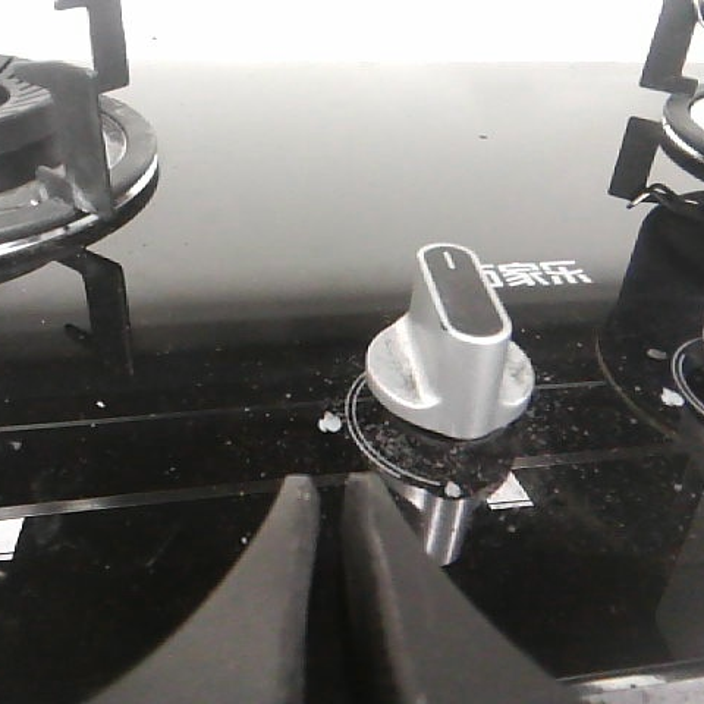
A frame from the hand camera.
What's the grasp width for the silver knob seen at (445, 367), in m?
0.039 m
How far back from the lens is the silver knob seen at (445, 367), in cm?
17.1 cm
